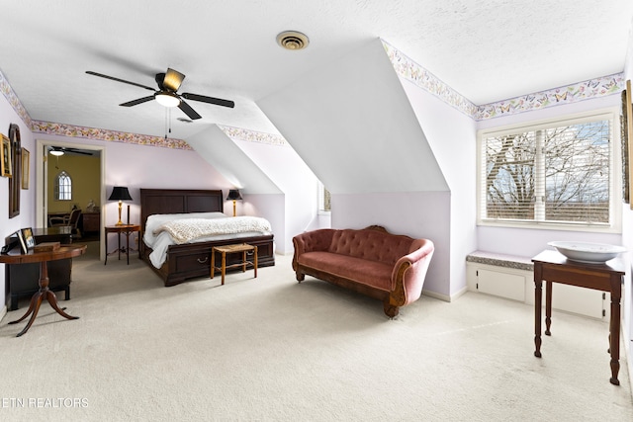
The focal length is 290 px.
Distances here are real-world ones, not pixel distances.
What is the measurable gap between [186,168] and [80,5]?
485 cm

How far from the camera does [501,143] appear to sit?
374cm

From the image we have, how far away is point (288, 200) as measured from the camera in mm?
6008

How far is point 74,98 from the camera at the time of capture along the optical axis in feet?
12.5

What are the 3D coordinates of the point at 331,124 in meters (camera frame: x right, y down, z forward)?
(0.18, -1.03, 3.42)

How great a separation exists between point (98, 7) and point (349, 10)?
5.71ft

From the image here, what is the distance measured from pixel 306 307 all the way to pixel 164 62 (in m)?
2.87

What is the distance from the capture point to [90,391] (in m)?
1.77

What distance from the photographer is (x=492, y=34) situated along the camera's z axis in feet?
7.36

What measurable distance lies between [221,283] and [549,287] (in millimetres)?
3679

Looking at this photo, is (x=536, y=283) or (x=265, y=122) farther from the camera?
(x=265, y=122)

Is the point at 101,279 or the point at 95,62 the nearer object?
the point at 95,62

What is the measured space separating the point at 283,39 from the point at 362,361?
259 centimetres

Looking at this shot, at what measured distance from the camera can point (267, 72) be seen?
300 cm

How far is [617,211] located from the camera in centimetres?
291

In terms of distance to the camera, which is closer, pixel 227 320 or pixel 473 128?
pixel 227 320

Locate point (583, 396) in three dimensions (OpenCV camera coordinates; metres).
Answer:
(1.61, 1.12, 1.74)

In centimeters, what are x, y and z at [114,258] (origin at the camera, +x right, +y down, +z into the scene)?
(-398, 94, 567)

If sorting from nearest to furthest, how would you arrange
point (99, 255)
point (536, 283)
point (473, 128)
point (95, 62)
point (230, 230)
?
1. point (536, 283)
2. point (95, 62)
3. point (473, 128)
4. point (230, 230)
5. point (99, 255)

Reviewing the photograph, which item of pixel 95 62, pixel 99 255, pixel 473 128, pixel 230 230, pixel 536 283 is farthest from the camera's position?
pixel 99 255

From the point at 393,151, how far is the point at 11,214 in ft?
14.3

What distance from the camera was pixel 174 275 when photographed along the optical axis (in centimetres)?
395

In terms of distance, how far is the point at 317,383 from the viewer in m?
1.87
